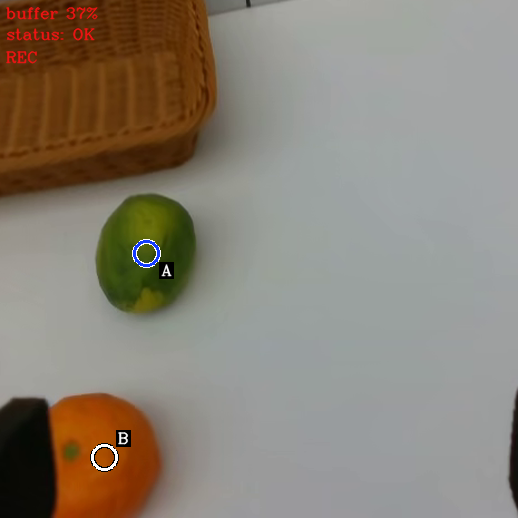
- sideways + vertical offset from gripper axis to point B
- 8.3 cm left, then 15.5 cm down
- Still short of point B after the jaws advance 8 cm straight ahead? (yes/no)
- Yes
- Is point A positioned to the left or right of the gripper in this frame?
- Left
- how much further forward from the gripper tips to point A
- 28.8 cm
